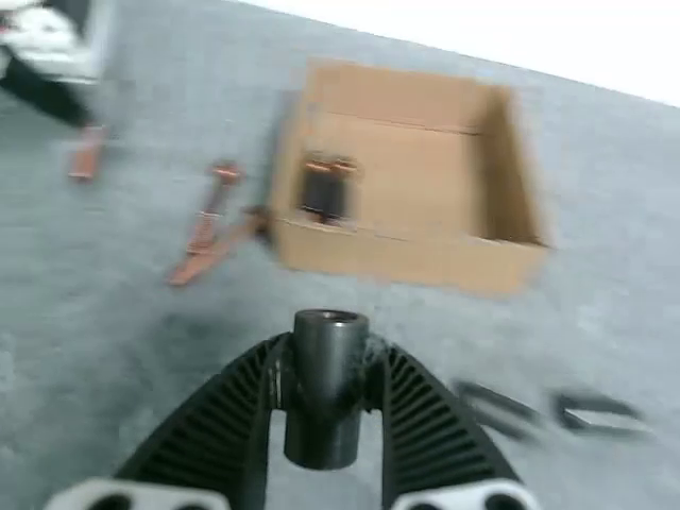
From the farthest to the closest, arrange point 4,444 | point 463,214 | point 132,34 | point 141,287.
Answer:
point 132,34 → point 463,214 → point 141,287 → point 4,444

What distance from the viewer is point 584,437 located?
0.248 metres

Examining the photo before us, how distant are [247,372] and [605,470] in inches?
8.47

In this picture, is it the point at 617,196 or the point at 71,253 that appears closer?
the point at 71,253

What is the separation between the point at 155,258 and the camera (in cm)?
29.1

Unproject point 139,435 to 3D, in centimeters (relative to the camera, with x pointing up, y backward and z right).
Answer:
(-8.6, -23.1, -10.2)

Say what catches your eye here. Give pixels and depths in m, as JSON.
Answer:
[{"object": "dark sleeve", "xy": [324, 372], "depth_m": 0.109}, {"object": "box", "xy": [404, 256], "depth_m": 0.274}]

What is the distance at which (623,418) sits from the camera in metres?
0.249

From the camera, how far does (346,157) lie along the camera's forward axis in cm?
35.6

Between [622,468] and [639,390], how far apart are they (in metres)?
0.048

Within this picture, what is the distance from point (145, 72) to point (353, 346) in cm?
37.6

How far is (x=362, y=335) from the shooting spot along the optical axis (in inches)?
4.44

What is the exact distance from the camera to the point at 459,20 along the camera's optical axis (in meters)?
0.454

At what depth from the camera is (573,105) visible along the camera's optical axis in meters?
0.426

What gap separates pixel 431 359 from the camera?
26.7 centimetres

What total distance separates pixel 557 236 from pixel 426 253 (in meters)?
0.117

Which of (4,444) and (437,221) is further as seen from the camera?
(437,221)

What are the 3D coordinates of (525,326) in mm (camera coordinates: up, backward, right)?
(-42, -285, 103)
